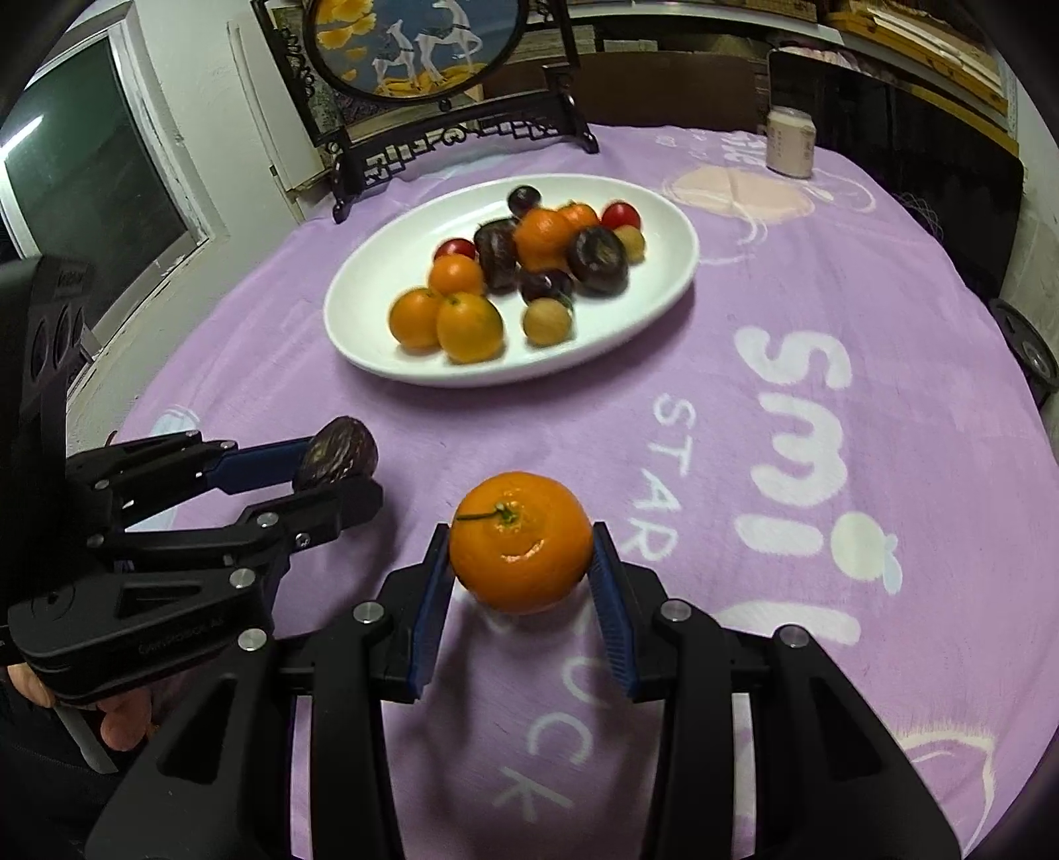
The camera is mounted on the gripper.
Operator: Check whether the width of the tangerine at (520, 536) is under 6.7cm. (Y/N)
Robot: Y
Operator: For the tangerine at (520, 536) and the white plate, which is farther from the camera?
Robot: the white plate
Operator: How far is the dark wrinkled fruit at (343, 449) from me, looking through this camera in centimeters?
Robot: around 14.7cm
